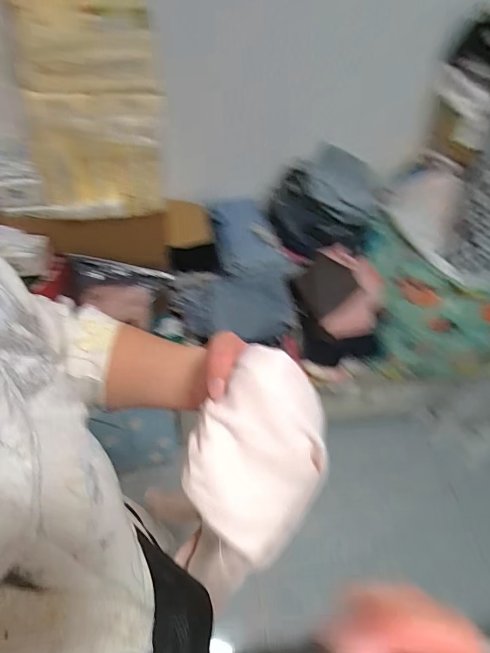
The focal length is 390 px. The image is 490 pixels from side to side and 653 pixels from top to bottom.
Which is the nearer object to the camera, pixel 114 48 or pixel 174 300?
pixel 114 48

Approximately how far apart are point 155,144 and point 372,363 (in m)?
0.830

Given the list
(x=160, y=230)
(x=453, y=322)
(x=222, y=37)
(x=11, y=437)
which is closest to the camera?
(x=11, y=437)

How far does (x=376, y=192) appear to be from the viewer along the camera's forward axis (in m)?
1.305

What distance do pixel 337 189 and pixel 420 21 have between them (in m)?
0.419

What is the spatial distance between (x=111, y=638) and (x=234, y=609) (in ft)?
3.332

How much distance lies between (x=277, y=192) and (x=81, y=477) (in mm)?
1119

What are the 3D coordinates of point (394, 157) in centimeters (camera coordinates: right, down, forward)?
(40.3, -45.3, 128.4)

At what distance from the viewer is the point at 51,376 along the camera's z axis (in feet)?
0.805

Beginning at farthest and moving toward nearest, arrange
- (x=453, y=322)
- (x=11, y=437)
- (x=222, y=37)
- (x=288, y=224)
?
1. (x=288, y=224)
2. (x=453, y=322)
3. (x=222, y=37)
4. (x=11, y=437)

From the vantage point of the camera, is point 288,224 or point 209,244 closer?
point 209,244

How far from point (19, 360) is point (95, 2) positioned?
80.2 cm

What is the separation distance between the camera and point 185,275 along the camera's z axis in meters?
1.173

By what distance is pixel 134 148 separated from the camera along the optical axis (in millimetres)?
875

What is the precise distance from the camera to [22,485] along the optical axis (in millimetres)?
192

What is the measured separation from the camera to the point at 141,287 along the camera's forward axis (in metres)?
1.024

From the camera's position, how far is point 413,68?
143.6cm

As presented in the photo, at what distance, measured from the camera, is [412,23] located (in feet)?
4.037

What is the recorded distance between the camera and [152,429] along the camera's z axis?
4.286 feet

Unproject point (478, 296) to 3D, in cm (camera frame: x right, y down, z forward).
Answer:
(56.7, -5.6, 109.4)

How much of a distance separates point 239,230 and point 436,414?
3.474ft

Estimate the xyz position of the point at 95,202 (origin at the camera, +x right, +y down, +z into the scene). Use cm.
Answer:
(-34.8, -27.1, 91.7)
